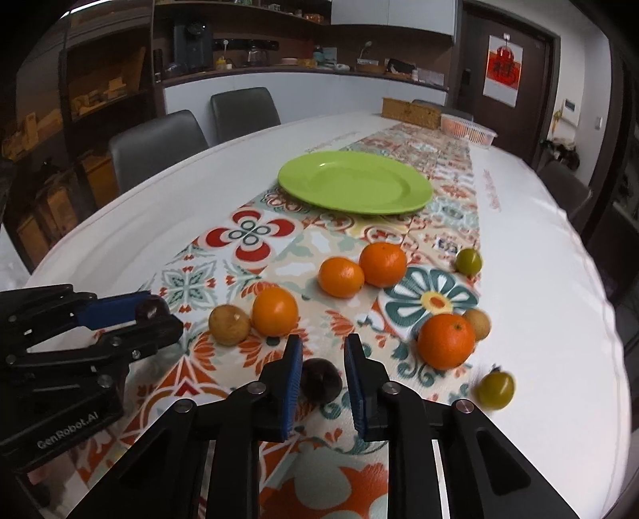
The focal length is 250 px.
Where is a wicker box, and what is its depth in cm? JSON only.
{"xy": [400, 110], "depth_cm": 85.4}
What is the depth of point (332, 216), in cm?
27.8
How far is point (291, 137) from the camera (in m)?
0.547
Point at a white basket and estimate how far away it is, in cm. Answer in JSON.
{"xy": [455, 127], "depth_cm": 73.9}
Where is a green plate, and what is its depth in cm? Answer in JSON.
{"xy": [358, 183], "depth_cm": 33.9}
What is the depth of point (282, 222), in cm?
26.8
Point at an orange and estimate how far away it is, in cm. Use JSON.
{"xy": [340, 278], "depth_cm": 17.9}
